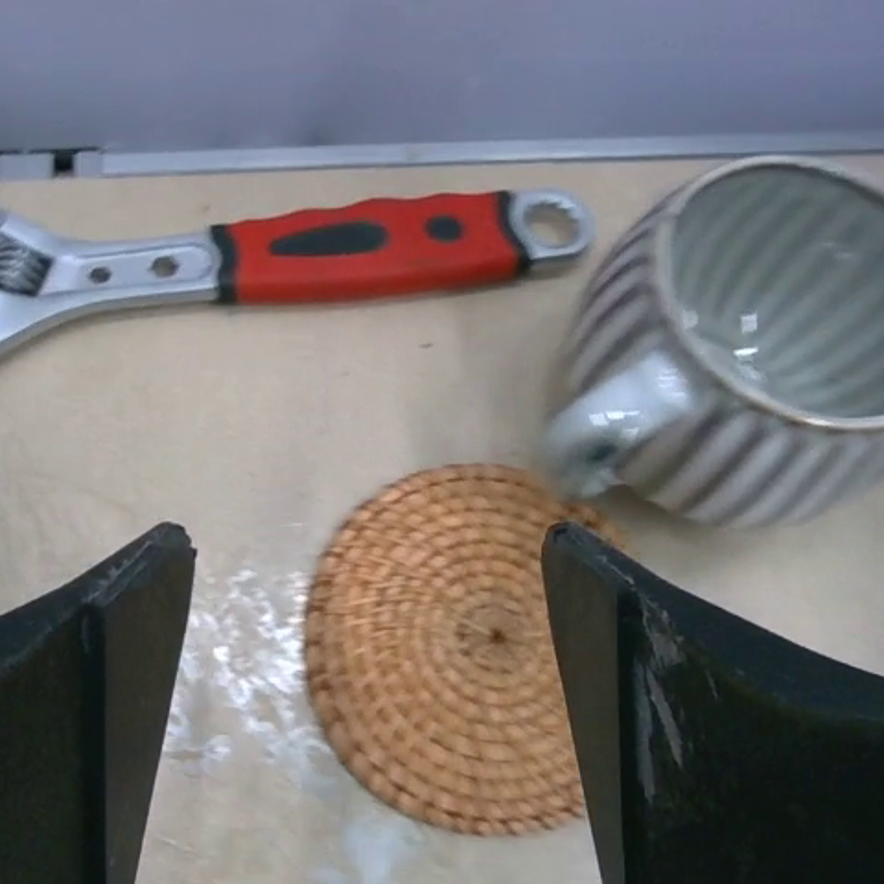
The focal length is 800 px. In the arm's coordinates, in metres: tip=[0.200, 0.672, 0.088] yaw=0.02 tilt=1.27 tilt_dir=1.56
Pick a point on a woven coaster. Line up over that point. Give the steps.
Woven coaster: pixel (457, 645)
Where the gripper would land: (343, 620)
Error right in the picture ~ 0.033 m
Error up in the picture ~ -0.007 m
Picture right, in the arm's axes = (cos(yaw), sin(yaw)) = (cos(0.02), sin(0.02)) = (1.000, 0.020)
Picture up, in the arm's axes = (-sin(yaw), cos(yaw)) = (-0.020, 1.000)
Move = error right * picture right + error up * picture up = 0.033 * (1.000, 0.020) + (-0.007) * (-0.020, 1.000) = (0.033, -0.006) m
New position = tip + move = (0.200, 0.672) + (0.033, -0.006) = (0.233, 0.666) m
Length of the move = sqrt(0.033**2 + (-0.006)**2) = 0.034 m
Lined up to begin with (within 0.02 m)? 0.034 >= 0.02, so no
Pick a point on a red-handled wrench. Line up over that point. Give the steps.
Red-handled wrench: pixel (205, 267)
Where the gripper would land: (343, 620)
Error right in the picture ~ -0.048 m
Error up in the picture ~ 0.113 m
Picture right, in the arm's axes = (cos(yaw), sin(yaw)) = (cos(0.02), sin(0.02)) = (1.000, 0.020)
Picture up, in the arm's axes = (-sin(yaw), cos(yaw)) = (-0.020, 1.000)
Move = error right * picture right + error up * picture up = -0.048 * (1.000, 0.020) + 0.113 * (-0.020, 1.000) = (-0.050, 0.112) m
New position = tip + move = (0.200, 0.672) + (-0.050, 0.112) = (0.150, 0.784) m
Length of the move = sqrt((-0.050)**2 + 0.112**2) = 0.123 m
Lined up to begin with (within 0.02 m)? 0.123 >= 0.02, so no
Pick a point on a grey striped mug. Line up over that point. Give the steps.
Grey striped mug: pixel (778, 350)
Where the gripper would land: (343, 620)
Error right in the picture ~ 0.139 m
Error up in the picture ~ 0.085 m
Picture right, in the arm's axes = (cos(yaw), sin(yaw)) = (cos(0.02), sin(0.02)) = (1.000, 0.020)
Picture up, in the arm's axes = (-sin(yaw), cos(yaw)) = (-0.020, 1.000)
Move = error right * picture right + error up * picture up = 0.139 * (1.000, 0.020) + 0.085 * (-0.020, 1.000) = (0.137, 0.088) m
New position = tip + move = (0.200, 0.672) + (0.137, 0.088) = (0.337, 0.760) m
Length of the move = sqrt(0.137**2 + 0.088**2) = 0.163 m
Lined up to begin with (within 0.02 m)? 0.163 >= 0.02, so no
